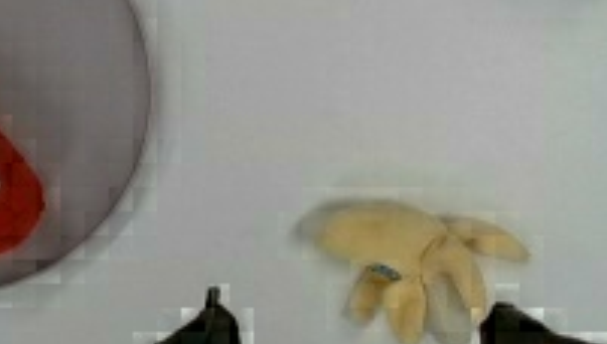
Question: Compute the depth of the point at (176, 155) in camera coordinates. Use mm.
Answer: 569 millimetres

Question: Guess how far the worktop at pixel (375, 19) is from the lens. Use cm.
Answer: 59.5 centimetres

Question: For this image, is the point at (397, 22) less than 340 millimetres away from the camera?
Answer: No

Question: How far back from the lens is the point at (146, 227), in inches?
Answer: 22.2 inches

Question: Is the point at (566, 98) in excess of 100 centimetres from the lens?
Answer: No

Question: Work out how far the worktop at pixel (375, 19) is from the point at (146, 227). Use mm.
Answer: 194 millimetres

